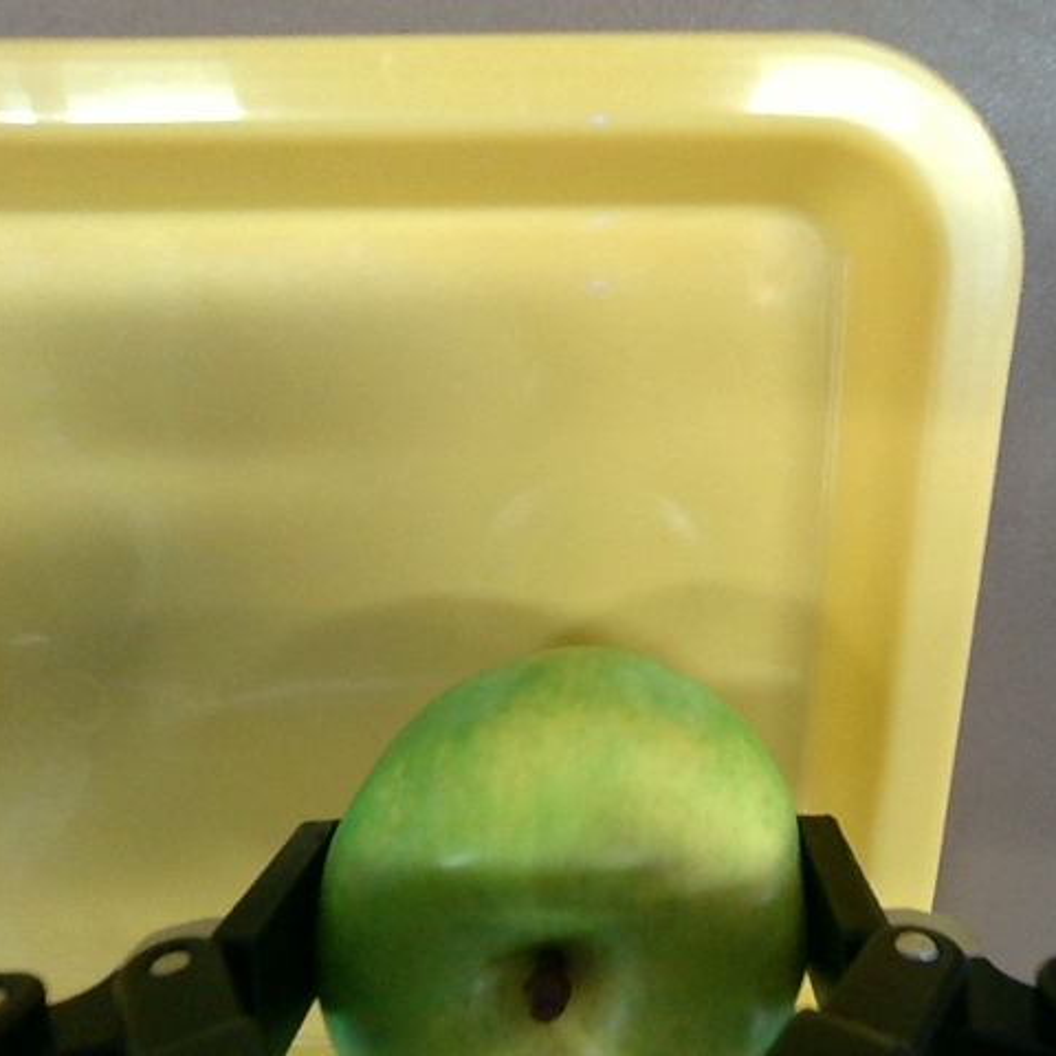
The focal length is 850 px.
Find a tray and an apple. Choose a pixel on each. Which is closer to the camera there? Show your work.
Tray: pixel (359, 372), depth ≈ 17.2 cm
Apple: pixel (564, 870), depth ≈ 11.6 cm
Comparison: 11.6 < 17.2
Closer to the camera: apple
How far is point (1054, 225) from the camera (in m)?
0.165
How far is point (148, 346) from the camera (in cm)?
17.1
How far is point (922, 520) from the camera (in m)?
0.152
